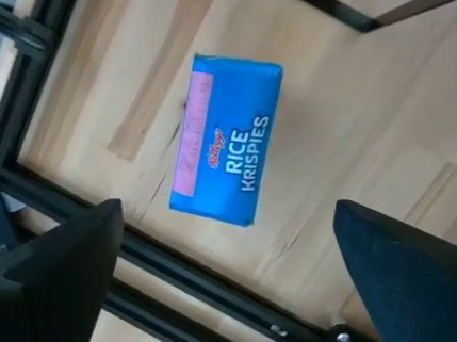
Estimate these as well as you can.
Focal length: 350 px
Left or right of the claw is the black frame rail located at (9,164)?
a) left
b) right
a)
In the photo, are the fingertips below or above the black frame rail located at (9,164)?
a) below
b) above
a)
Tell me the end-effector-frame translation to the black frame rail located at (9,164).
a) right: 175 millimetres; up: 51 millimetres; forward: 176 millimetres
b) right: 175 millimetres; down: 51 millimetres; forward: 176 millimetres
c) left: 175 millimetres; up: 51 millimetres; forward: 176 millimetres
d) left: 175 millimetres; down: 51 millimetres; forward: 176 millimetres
d)
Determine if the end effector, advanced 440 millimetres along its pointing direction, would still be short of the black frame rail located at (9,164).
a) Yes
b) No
b)
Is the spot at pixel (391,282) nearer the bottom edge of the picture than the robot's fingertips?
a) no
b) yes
b)
